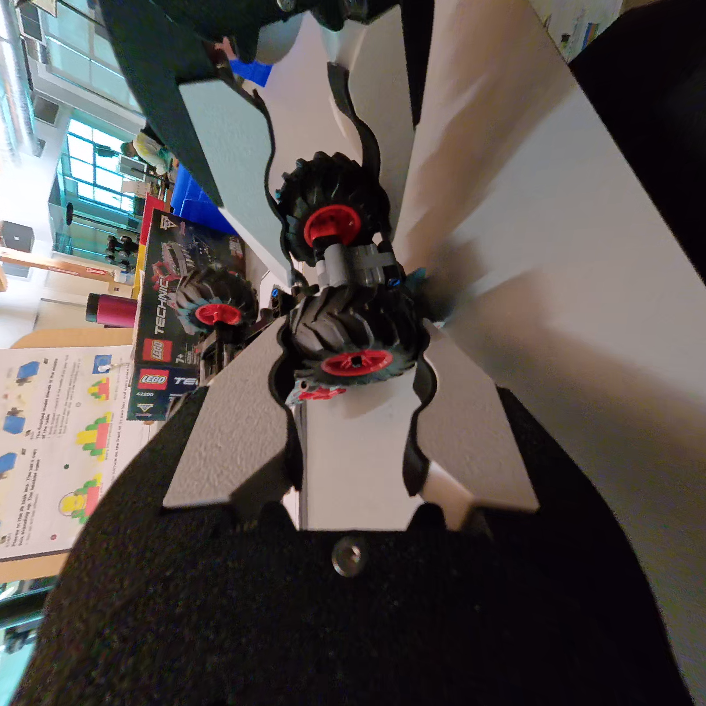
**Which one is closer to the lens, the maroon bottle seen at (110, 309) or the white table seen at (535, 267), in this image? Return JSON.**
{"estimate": "white table"}

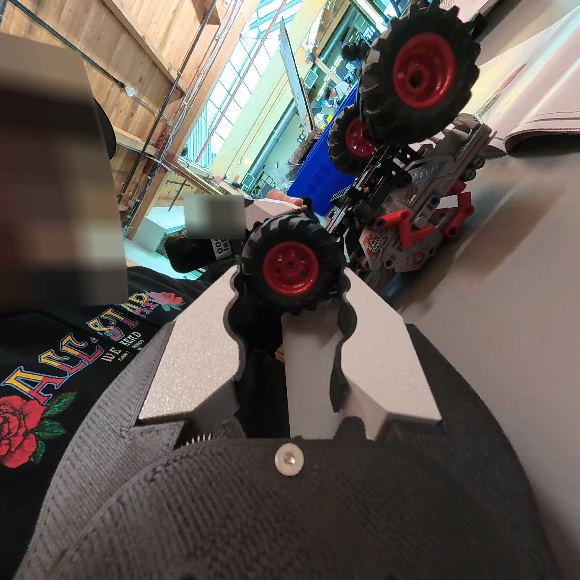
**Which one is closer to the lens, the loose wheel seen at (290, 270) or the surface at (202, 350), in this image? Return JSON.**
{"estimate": "surface at (202, 350)"}

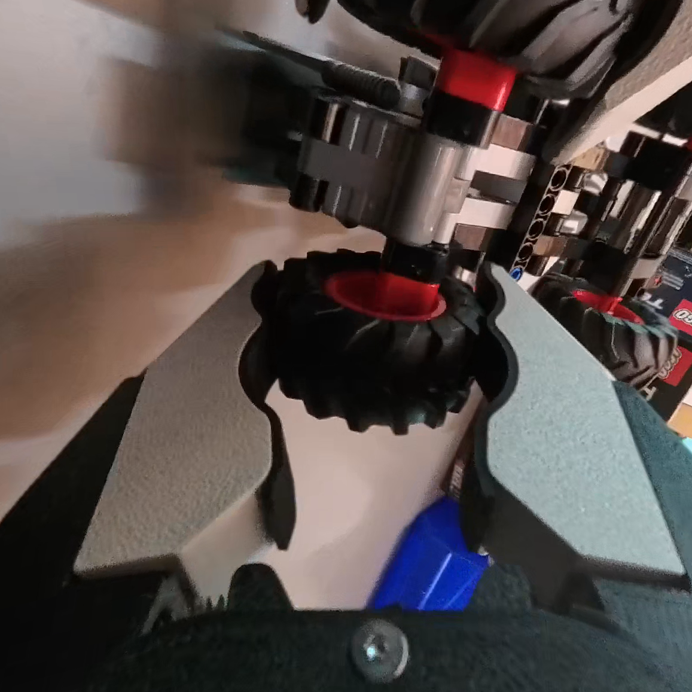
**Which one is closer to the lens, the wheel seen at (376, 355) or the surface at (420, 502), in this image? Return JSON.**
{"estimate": "wheel seen at (376, 355)"}

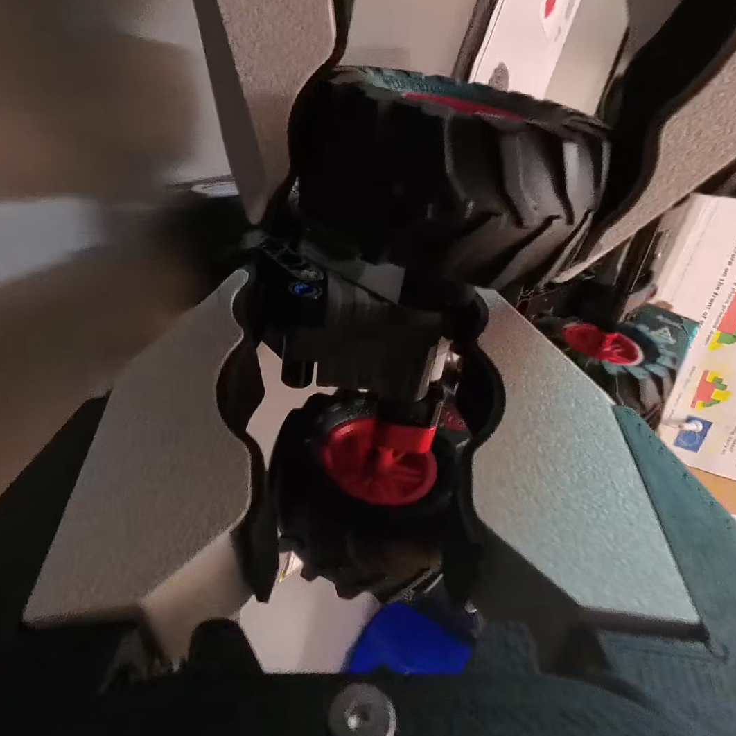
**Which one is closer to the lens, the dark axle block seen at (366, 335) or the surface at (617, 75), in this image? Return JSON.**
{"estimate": "dark axle block seen at (366, 335)"}

